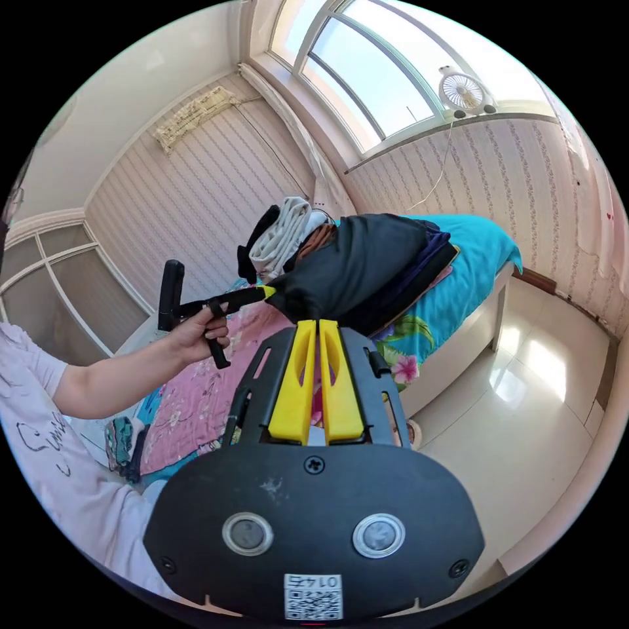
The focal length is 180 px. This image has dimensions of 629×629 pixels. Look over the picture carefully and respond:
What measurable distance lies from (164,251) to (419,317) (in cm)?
256.0

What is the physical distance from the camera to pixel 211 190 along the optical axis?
1.532 meters

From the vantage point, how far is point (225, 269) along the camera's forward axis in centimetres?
200.5

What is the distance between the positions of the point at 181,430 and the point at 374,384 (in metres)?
0.792

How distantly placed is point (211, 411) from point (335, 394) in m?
0.586

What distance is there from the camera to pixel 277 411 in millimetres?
65

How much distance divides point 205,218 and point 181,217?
30.7 centimetres

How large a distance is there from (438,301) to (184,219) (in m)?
2.418

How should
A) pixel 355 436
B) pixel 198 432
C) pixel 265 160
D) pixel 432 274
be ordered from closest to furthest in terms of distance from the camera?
pixel 355 436, pixel 432 274, pixel 198 432, pixel 265 160

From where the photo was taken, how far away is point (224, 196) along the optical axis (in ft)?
5.282

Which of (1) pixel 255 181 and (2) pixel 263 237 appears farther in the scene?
(1) pixel 255 181

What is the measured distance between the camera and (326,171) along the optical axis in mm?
1532

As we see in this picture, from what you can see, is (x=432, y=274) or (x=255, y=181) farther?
(x=255, y=181)

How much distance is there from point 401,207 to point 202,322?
166.1 cm

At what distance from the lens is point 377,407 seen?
2.56 inches

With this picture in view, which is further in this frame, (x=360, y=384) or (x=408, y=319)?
(x=408, y=319)

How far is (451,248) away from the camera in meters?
0.317

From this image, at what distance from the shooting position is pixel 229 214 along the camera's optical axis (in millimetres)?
1724

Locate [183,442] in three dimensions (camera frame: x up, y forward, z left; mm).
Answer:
(-425, 463, 466)

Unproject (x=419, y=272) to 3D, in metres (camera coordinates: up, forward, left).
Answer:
(0.096, 0.324, -0.206)

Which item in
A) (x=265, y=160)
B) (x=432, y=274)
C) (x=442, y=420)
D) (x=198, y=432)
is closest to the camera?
(x=432, y=274)

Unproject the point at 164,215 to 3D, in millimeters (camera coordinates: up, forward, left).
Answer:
(1215, 1477, 1740)

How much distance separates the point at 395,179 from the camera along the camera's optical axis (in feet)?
3.598
